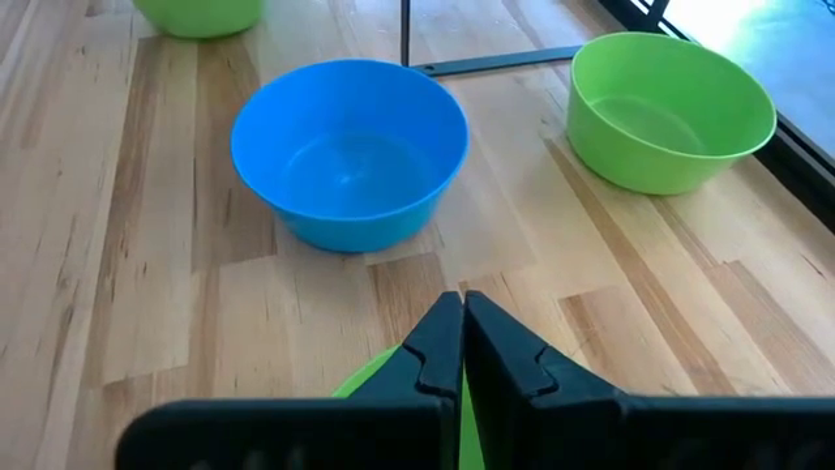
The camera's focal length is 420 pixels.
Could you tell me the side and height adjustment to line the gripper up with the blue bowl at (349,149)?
Move the gripper 5.9 centimetres left and 1.3 centimetres up.
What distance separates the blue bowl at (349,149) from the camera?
It's about 26.8 centimetres away.
